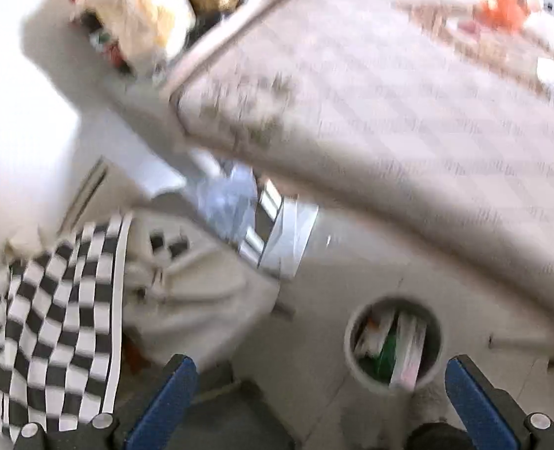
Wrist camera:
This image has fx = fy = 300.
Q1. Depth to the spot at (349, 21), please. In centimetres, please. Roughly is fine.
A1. 38 cm

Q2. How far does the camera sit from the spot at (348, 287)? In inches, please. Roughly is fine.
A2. 37 in

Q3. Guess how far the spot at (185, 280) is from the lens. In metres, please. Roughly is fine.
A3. 0.54 m

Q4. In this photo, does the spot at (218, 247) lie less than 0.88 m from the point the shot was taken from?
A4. Yes

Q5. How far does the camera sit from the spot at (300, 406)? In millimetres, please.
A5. 830 mm

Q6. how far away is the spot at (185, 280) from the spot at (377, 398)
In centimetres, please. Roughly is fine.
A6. 68 cm

